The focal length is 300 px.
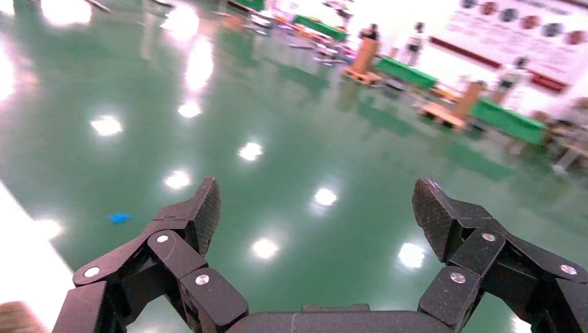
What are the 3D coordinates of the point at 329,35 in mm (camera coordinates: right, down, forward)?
(390, -1552, 3486)

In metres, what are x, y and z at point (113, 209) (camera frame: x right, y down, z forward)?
(-0.454, 0.099, 0.747)

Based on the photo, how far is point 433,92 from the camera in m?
3.303

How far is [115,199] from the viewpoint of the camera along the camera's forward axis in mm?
776

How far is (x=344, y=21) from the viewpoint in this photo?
3.390 meters

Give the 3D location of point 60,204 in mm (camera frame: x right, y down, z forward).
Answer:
(-553, 81, 703)

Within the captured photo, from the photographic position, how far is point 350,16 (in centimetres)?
338.7

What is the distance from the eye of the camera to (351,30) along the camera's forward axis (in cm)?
341.5

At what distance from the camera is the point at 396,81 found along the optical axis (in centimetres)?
322.8

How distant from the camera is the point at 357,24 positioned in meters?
3.402

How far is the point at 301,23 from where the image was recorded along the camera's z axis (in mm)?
3559

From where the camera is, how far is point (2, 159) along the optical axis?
0.743m
